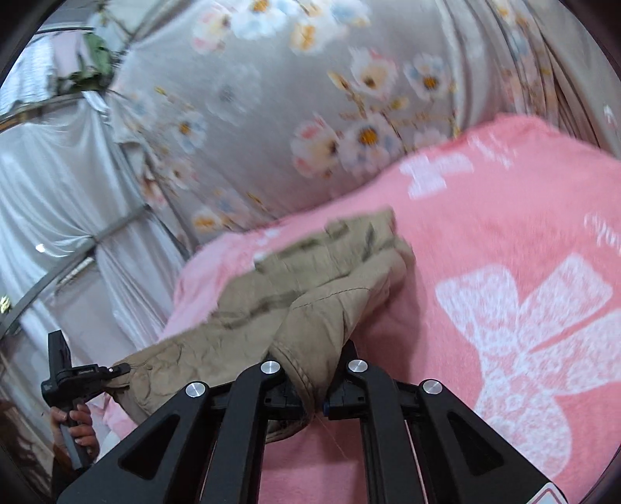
Query: How much distance separates the camera from the spot at x=407, y=156 in cm? Just the number.
Result: 73.8
Query: how far the spot at x=391, y=152 from the spot at x=151, y=430
In cm, please. Just the number.
Result: 87.0
Query: Calculate the distance from the spot at x=120, y=302 to the spot at x=128, y=308. In cm, please. Just the number.
Result: 3.9
